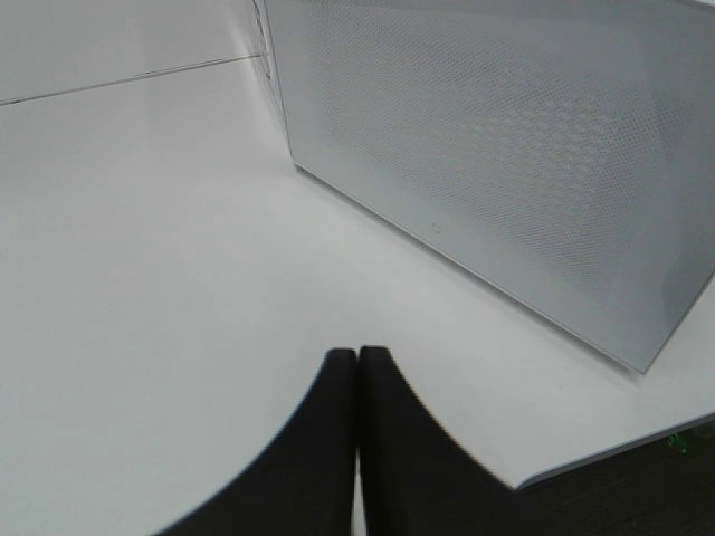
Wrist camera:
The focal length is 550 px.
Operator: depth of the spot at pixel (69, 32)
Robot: roughly 794 millimeters
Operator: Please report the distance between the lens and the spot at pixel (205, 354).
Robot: roughly 416 millimeters
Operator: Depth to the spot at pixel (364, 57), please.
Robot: roughly 391 millimeters
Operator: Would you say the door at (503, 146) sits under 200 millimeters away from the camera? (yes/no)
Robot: no
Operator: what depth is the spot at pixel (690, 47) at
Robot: roughly 238 millimeters
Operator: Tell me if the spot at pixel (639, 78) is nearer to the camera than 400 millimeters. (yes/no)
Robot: yes
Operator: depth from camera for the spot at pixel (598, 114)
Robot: roughly 286 millimeters
